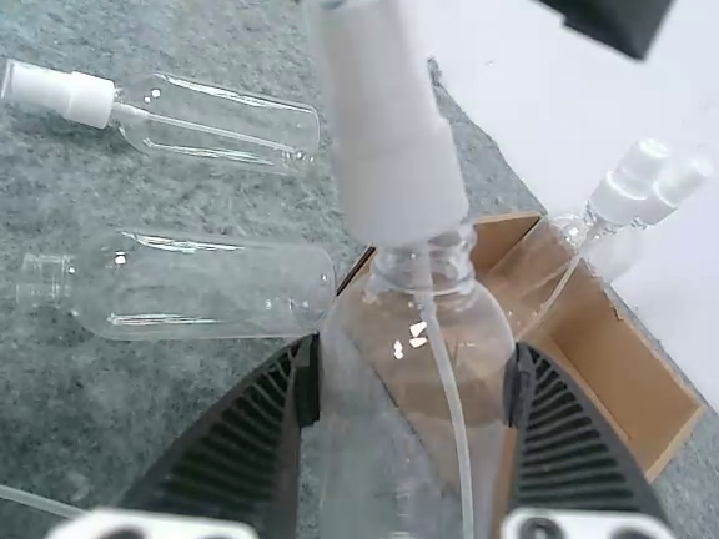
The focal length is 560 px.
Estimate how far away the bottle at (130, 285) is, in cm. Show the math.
Actual size ~ 13.8 cm
Endpoints: (18, 285), (333, 285)
Size in the image = 333 - 18 = 315 px
Depth = focal length * actual size / size in the image = 560 * 13.8 / 315 = 24.5 cm
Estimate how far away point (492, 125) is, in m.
0.57
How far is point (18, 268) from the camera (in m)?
0.21
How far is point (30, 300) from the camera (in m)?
0.21
